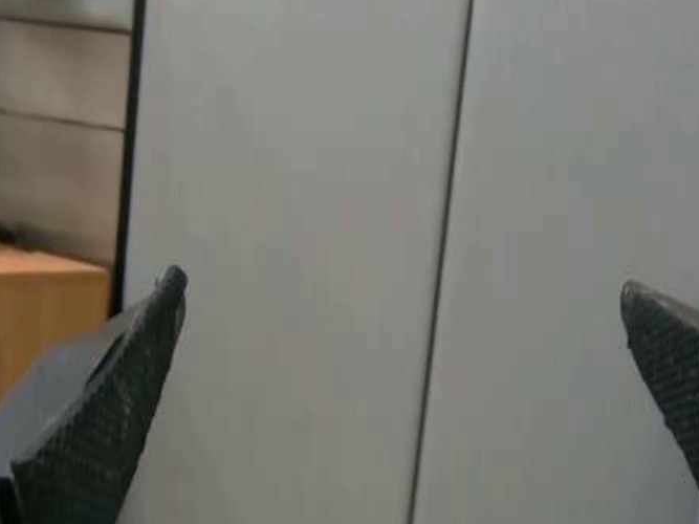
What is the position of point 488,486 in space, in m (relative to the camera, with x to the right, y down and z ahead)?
(0.221, 0.268, 0.784)

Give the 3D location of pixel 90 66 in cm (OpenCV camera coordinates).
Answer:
(-45.5, -25.7, 92.5)

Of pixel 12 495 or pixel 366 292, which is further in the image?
pixel 366 292

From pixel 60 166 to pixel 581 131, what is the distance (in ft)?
2.924

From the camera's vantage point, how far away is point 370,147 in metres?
0.814

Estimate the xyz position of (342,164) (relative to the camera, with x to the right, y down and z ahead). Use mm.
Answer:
(-11, -117, 827)

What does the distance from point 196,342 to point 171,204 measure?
0.185 meters

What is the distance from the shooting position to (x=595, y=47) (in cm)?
71.7

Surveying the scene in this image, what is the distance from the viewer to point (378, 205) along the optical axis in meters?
0.814

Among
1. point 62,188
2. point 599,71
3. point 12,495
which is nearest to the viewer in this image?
point 12,495

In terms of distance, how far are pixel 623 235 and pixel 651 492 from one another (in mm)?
290

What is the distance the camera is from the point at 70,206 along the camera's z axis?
3.123 ft

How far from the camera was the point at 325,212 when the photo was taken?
32.94 inches

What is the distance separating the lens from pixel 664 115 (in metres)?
0.695

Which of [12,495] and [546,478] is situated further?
[546,478]

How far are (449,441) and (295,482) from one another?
0.272 meters

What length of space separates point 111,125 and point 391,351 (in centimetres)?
57.6

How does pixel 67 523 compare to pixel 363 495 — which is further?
pixel 363 495

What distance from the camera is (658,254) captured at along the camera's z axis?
70.3cm

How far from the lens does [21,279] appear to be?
738 mm

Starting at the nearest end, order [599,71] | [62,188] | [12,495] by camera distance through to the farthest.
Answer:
[12,495] → [599,71] → [62,188]

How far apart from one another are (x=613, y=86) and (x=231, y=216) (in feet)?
1.999

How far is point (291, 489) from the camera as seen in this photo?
867mm
